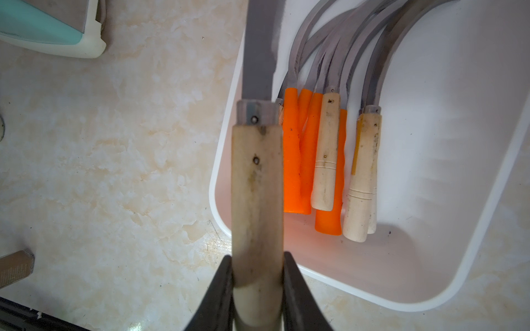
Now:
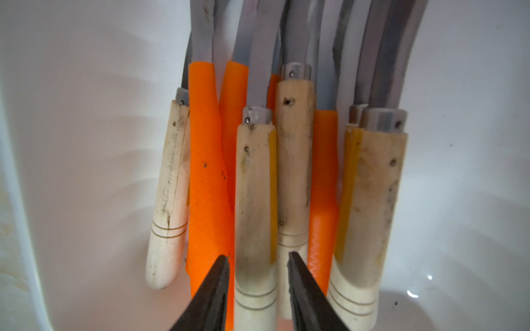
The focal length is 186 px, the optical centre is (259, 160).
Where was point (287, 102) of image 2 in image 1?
[329, 101]
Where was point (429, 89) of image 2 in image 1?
[397, 106]
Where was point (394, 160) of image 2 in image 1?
[376, 124]
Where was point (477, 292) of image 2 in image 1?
[429, 207]
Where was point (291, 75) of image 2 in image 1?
[333, 94]
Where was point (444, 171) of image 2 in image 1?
[409, 146]
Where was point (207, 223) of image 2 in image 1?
[287, 155]
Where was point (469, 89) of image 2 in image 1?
[415, 107]
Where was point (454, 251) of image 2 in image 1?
[418, 190]
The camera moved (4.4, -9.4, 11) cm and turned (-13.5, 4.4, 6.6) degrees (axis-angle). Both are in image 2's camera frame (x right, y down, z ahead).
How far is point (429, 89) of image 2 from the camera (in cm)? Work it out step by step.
Match in image 1: (397, 106)
Lens distortion: small
With the camera's turn undone = (397, 106) rotated by (13.5, -4.4, -6.6) degrees = (380, 42)
Disparity in x = 380 - 429 = -49 px
Pixels from centre = 380 - 259 = 121 px
Depth = (focal length × move right - pixels from centre × move ahead) / disparity = (186 × 4.4 - 121 × 11) / (-49) = (818.4 - 1331) / (-49) = -512.6 / (-49) = 10.5 cm
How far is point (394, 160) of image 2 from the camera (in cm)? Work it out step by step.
Match in image 1: (376, 124)
Lens distortion: small
With the camera's turn undone = (376, 124) rotated by (13.5, -4.4, -6.6) degrees = (358, 65)
Disparity in y = 65 - 160 = -95 px
Pixels from centre = 65 - 160 = -95 px
Depth = (focal length × move down - pixels from centre × move ahead) / disparity = (186 × (-9.4) - (-95) × 11) / (-95) = (-1748.4 - (-1045)) / (-95) = -703.4 / (-95) = 7.4 cm
